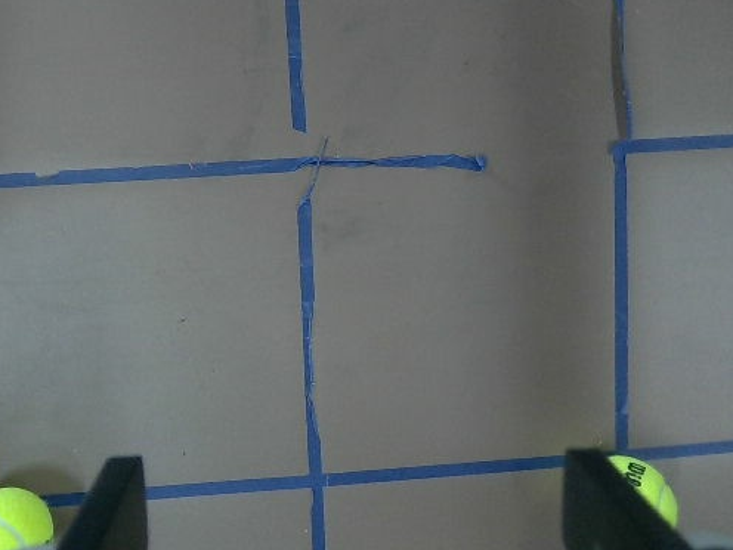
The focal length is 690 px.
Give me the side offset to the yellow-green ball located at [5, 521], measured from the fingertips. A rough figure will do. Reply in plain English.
The side offset from the fingertips to the yellow-green ball located at [5, 521] works out to 0.21 m left.
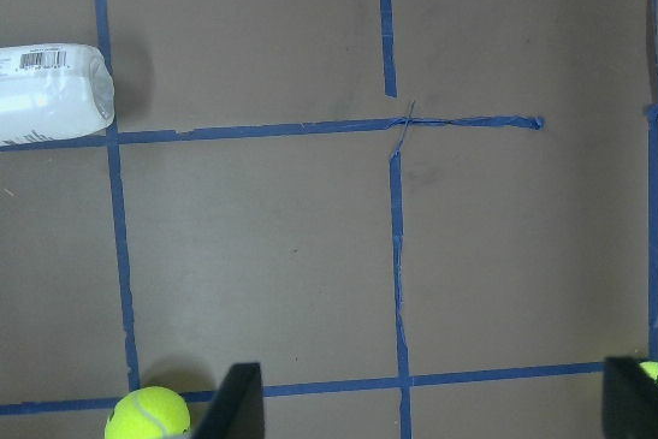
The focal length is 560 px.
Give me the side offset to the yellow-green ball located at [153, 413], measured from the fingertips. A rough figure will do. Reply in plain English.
The side offset from the fingertips to the yellow-green ball located at [153, 413] works out to 0.21 m left.
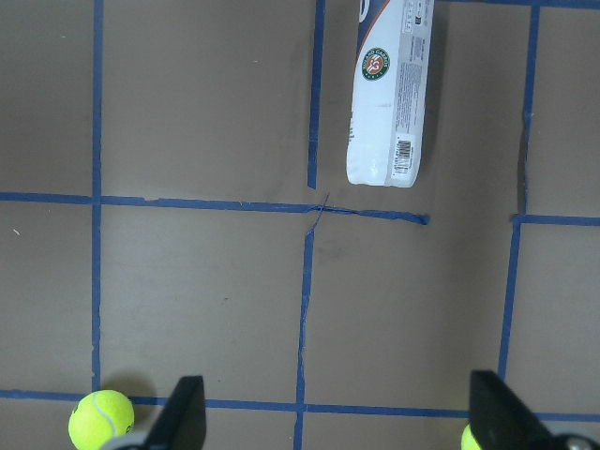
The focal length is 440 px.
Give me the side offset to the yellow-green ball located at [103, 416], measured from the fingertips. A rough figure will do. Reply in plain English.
The side offset from the fingertips to the yellow-green ball located at [103, 416] works out to 0.23 m left.
